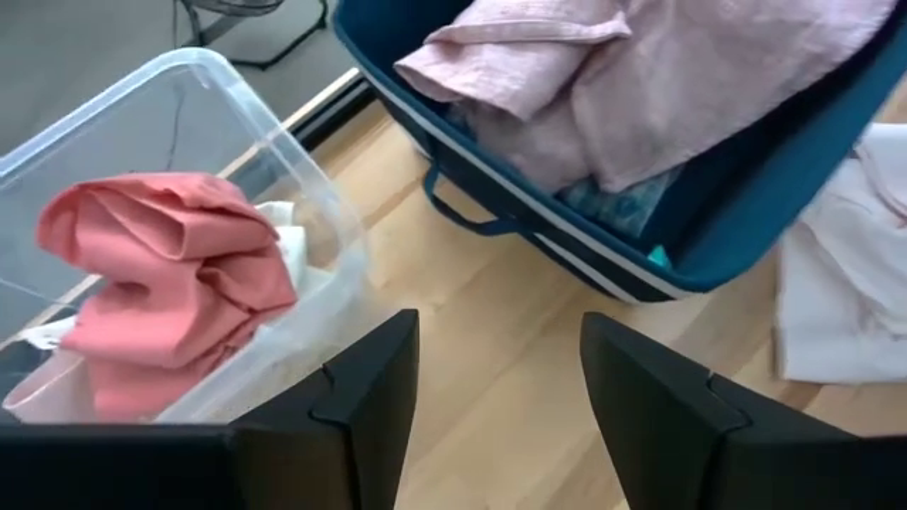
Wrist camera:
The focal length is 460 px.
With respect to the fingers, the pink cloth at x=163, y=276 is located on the left.
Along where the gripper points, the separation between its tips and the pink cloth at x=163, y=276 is 0.128 metres.
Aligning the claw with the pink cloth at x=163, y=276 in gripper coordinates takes 0.167 metres left and 0.037 metres down.
